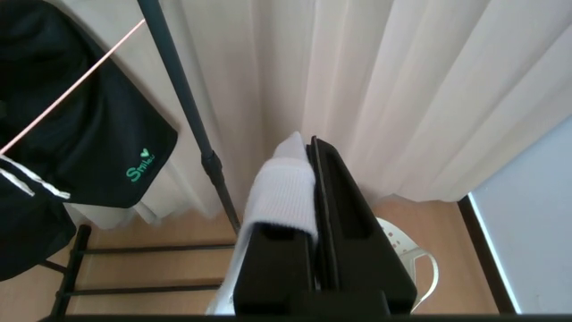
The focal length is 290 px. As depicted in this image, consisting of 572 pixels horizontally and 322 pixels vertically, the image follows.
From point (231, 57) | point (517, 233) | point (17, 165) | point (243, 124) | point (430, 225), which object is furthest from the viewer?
point (430, 225)

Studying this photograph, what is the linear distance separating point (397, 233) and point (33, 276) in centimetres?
147.3

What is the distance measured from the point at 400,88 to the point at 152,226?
1187 mm

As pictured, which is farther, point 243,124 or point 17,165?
point 243,124

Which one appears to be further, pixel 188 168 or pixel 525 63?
pixel 188 168

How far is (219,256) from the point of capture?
4.174 ft

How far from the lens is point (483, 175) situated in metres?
1.144

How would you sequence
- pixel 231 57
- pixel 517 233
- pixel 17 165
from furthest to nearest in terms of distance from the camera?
1. pixel 517 233
2. pixel 231 57
3. pixel 17 165

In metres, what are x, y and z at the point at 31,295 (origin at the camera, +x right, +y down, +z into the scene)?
(-1.022, 0.543, 1.173)

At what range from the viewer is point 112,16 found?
0.554 meters

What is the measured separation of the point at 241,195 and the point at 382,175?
0.562 m

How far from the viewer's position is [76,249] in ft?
4.131

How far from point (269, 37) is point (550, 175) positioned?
95.4 cm

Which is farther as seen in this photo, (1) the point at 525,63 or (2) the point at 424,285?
(2) the point at 424,285

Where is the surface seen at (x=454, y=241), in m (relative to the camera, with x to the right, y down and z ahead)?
(0.774, 0.367, 1.325)

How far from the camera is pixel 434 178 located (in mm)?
1179

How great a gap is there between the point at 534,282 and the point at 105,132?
137.8 centimetres

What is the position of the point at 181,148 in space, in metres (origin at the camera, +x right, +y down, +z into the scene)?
(-0.319, -0.039, 0.911)

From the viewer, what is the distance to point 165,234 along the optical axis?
1321 millimetres

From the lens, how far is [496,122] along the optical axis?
0.854 metres

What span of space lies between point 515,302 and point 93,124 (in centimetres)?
147.6

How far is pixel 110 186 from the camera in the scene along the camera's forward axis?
0.672m

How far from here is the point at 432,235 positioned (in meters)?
1.343
